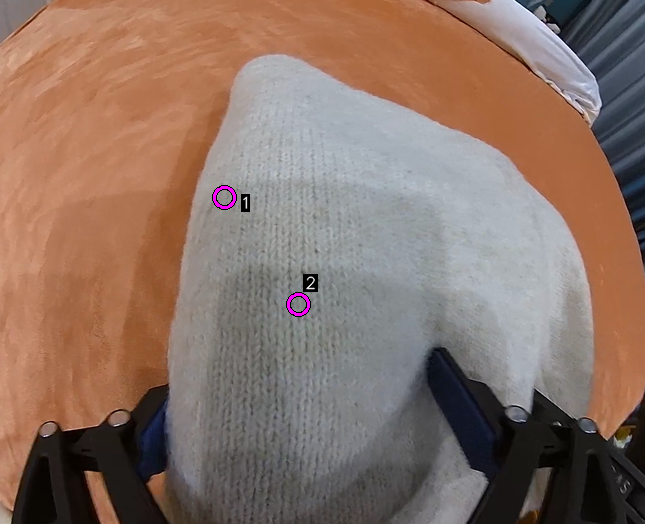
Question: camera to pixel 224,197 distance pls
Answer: 91 mm

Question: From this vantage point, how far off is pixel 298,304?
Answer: 84 mm

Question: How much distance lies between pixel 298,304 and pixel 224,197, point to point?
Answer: 43 mm

